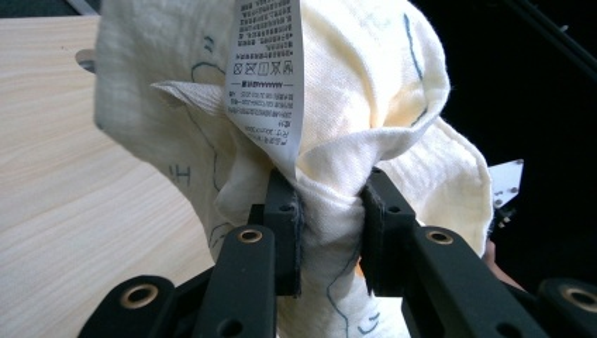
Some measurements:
which nearer the surface at (x=218, y=152) vs the surface at (x=328, y=66)	The surface at (x=328, y=66)
the surface at (x=432, y=71) z-depth	98 millimeters
depth reading for the surface at (x=323, y=320)	94 millimeters
